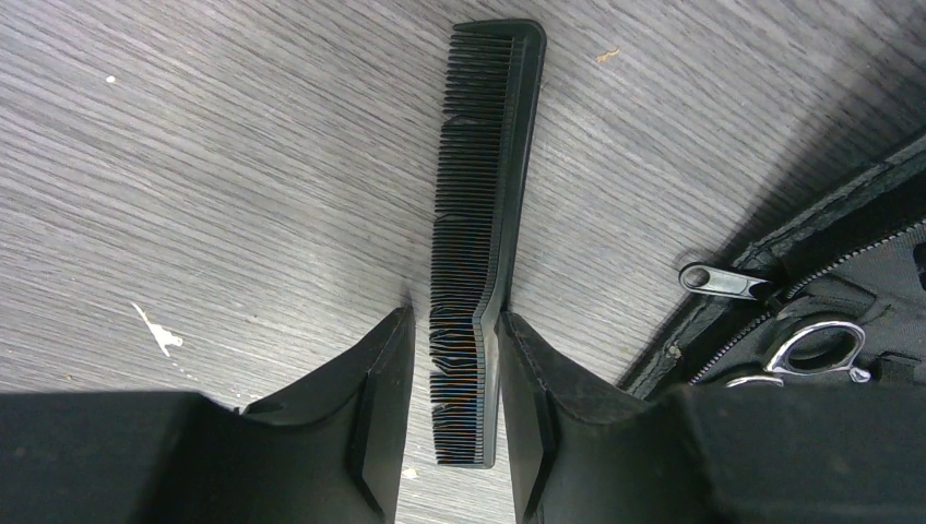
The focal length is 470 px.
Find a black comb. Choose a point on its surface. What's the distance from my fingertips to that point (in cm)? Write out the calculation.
Where the fingertips would meet: at (453, 321), depth ~ 14.9 cm
Black comb: at (496, 46), depth ~ 10.4 cm
Forward = object depth - fingertip depth = 10.4 - 14.9 = -4.5 cm
Right of the fingertips ~ 1.1 cm
Down from the fingertips ~ -6.6 cm
Distance = sqrt(forward**2 + right**2 + down**2) = sqrt((-4.5)**2 + 1.1**2 + (-6.6)**2) = 8.1 cm
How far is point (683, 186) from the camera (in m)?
0.127
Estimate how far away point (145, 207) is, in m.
0.125
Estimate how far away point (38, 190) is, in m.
0.121
